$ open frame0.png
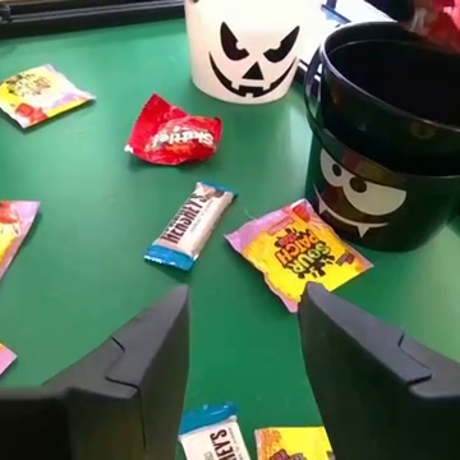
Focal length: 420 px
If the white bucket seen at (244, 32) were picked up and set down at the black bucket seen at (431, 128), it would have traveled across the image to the right.
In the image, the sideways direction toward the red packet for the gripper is left.
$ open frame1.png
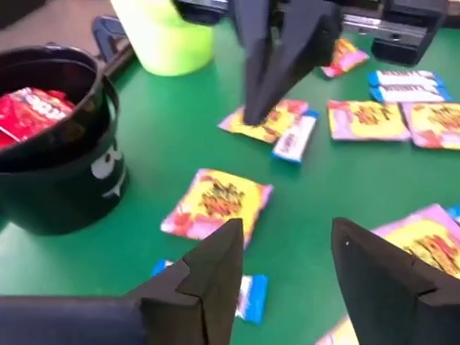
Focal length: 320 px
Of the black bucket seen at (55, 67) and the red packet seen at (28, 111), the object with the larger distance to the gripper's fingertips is the black bucket.
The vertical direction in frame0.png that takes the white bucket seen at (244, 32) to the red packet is down.
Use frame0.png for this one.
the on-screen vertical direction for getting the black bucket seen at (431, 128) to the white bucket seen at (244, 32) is up
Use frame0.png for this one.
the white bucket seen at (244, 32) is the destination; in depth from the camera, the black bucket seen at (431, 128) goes farther
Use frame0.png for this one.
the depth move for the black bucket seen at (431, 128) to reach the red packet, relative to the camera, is farther
